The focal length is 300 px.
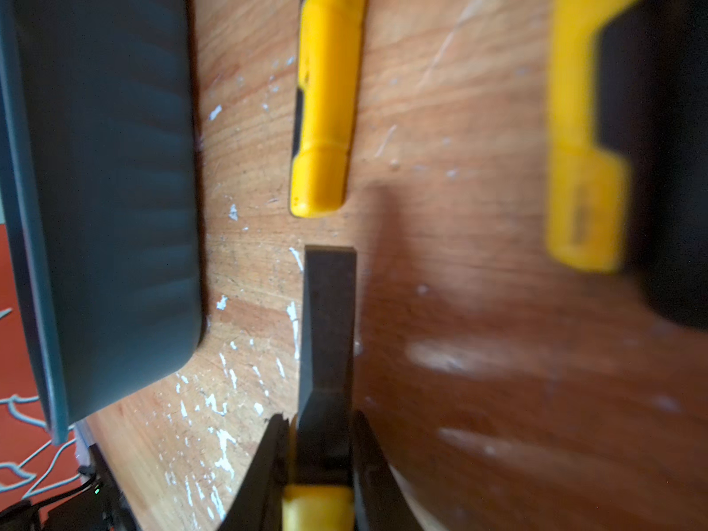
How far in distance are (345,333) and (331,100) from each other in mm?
56

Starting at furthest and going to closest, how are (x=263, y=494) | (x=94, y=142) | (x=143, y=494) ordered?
1. (x=143, y=494)
2. (x=94, y=142)
3. (x=263, y=494)

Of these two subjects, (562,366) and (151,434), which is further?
(151,434)

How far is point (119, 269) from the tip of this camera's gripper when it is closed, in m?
0.10

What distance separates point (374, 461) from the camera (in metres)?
0.07

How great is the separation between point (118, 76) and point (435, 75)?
11.2 centimetres

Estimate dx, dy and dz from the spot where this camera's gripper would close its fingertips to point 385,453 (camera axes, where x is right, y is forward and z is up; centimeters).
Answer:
(2.1, 0.1, -0.6)

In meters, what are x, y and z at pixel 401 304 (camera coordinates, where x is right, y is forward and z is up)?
(0.013, 0.087, -0.010)

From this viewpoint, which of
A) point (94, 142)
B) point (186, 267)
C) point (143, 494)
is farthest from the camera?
point (143, 494)

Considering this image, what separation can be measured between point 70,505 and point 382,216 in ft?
1.77

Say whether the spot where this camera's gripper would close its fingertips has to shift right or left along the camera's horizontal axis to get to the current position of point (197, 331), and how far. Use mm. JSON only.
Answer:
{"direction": "left", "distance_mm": 71}

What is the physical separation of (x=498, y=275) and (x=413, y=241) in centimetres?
2.1

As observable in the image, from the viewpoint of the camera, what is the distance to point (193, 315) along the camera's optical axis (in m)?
0.14

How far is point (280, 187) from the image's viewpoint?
0.11m

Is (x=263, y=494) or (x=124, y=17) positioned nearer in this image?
(x=263, y=494)

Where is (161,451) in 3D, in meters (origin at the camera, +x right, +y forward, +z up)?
(-0.161, 0.232, -0.144)

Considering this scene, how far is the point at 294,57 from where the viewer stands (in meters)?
0.10

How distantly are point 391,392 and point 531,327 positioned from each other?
42 millimetres

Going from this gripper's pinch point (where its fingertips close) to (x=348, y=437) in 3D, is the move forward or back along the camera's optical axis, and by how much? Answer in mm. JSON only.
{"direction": "back", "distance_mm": 20}

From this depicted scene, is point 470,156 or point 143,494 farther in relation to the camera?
point 143,494

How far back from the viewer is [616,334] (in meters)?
0.06

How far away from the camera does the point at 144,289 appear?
0.12 m

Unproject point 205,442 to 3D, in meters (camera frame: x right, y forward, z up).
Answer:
(-0.093, 0.177, -0.103)

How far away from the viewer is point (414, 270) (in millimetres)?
83

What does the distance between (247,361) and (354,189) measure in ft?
0.31

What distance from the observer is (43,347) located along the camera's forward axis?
0.09 metres

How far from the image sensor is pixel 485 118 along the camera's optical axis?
0.07 meters
